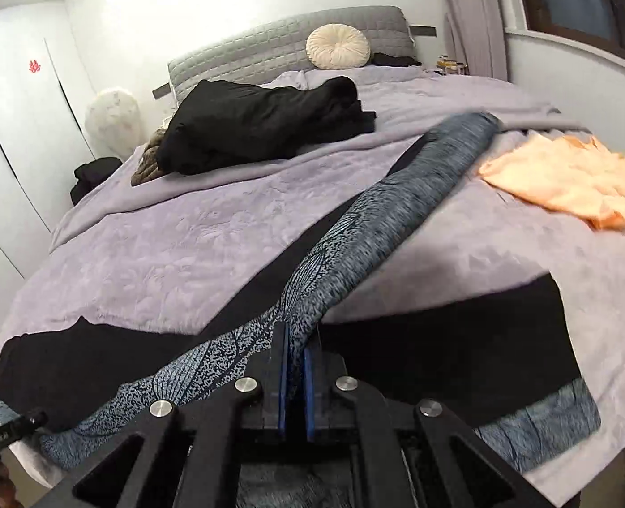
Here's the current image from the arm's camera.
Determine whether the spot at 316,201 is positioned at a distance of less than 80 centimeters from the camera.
yes
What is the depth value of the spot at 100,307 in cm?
around 30.6 centimeters
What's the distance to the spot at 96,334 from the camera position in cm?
around 25.4 centimeters
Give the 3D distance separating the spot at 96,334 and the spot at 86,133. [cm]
around 212.3 centimeters
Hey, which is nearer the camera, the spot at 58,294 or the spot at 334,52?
the spot at 58,294
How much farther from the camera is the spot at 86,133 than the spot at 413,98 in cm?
around 79.1 centimeters
